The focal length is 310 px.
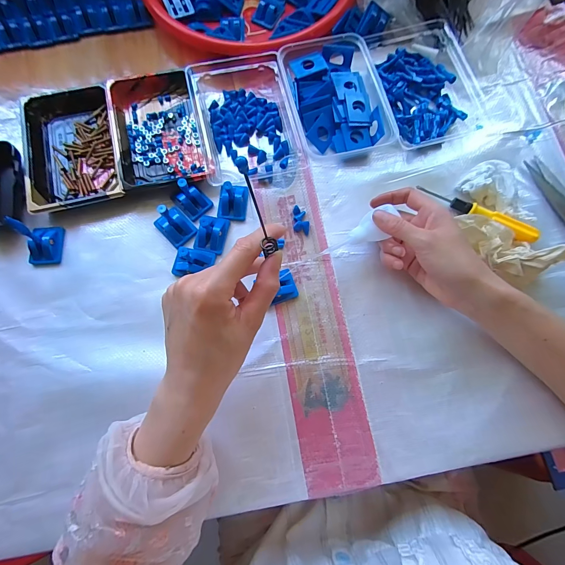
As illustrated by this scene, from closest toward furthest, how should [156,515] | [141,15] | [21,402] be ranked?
1. [156,515]
2. [21,402]
3. [141,15]

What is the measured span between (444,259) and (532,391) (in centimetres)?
18.0

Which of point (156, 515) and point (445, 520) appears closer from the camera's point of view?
point (156, 515)

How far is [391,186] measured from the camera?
38.2 centimetres

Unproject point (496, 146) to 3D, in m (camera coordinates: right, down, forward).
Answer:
(0.279, -0.177, 0.400)

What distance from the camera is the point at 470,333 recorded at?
1.101 ft

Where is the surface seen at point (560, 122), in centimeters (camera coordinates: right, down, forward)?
(37.0, -21.3, 40.8)

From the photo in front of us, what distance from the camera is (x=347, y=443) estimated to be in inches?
12.23

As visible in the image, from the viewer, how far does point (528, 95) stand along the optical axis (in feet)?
1.396

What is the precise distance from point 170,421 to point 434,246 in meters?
0.271

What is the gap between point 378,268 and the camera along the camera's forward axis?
14.12 inches

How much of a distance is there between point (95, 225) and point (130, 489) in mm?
291

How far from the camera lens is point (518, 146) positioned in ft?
1.302

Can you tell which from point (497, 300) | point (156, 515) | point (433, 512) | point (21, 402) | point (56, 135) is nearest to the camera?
point (156, 515)

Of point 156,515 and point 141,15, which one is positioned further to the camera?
point 141,15

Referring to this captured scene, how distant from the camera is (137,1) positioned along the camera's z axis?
43.1 centimetres

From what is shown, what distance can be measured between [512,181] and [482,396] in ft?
0.815

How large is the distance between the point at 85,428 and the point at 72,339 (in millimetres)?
93

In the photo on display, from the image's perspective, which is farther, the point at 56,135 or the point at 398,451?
the point at 56,135

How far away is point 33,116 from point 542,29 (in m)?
0.692

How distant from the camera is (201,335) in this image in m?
0.214

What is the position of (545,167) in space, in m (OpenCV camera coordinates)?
(0.332, -0.145, 0.387)

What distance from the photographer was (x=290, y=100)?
385mm
